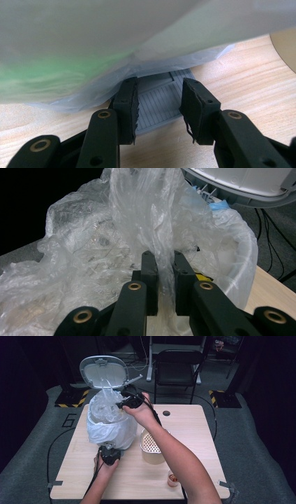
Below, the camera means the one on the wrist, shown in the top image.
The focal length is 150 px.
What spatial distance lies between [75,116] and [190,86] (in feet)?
0.28

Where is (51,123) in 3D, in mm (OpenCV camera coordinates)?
(-74, 31, 116)

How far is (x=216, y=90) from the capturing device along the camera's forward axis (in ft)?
0.44

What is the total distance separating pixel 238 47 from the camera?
0.16 metres

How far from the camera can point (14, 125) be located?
0.376 ft

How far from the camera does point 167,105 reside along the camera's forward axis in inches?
4.11

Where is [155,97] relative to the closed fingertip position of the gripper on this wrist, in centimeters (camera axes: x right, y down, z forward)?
(-0.5, 0.3, -0.5)

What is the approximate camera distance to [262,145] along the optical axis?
0.05 metres

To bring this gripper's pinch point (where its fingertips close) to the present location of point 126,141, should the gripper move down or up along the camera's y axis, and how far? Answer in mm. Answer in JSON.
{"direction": "down", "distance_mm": 23}

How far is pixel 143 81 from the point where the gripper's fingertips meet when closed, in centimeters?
1.6

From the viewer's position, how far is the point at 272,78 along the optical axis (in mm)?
141

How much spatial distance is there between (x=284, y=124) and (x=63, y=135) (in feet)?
0.57

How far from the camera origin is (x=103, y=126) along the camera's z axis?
6.1 centimetres

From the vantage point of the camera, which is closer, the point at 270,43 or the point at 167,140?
the point at 167,140

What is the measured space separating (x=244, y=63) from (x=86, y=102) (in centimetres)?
14.8

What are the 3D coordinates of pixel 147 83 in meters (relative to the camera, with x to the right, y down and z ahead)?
(0.000, -0.001, 0.115)

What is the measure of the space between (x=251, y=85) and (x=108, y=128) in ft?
0.45

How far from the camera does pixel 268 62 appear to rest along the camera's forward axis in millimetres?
150

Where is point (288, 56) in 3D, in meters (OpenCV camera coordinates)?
(0.144, -0.027, 0.153)

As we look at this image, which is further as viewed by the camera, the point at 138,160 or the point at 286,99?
the point at 286,99

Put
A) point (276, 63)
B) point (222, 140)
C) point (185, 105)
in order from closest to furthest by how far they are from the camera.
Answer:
point (222, 140)
point (185, 105)
point (276, 63)

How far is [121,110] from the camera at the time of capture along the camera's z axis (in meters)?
0.07

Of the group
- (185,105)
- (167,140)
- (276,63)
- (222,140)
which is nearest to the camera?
(222,140)

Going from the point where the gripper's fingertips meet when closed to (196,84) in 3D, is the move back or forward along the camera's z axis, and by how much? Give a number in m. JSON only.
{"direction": "back", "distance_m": 0.022}

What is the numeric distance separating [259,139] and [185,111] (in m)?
0.04

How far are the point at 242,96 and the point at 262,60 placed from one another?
0.168 ft

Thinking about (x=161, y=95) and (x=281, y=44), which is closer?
(x=161, y=95)
